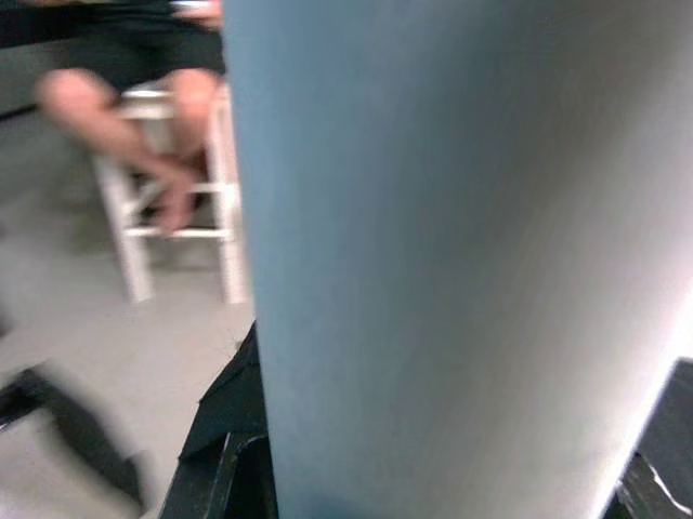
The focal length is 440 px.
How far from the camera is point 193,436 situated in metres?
0.065

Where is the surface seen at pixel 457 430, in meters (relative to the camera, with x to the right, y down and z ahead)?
(0.014, 0.022, 0.053)

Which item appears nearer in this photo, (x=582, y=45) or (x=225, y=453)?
(x=582, y=45)

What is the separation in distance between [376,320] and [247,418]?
30 millimetres

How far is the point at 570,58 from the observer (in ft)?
0.122

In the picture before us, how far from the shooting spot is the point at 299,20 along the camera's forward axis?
39 mm

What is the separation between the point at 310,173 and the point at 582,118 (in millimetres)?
26

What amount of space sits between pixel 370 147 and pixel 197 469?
5.0 cm

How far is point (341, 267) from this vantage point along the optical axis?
0.155 ft

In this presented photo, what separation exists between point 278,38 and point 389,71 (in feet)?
0.036

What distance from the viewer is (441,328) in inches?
1.84

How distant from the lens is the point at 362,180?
43mm

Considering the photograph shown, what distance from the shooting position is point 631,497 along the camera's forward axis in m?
0.060

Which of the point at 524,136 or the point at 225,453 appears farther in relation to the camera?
the point at 225,453

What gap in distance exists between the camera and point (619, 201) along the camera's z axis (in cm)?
4.2

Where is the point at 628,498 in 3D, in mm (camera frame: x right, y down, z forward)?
(39, 34, 60)

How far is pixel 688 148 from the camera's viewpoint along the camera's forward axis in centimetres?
4.1

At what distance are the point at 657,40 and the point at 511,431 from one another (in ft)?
0.143

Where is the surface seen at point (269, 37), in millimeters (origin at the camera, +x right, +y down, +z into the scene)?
(-7, -20, 41)
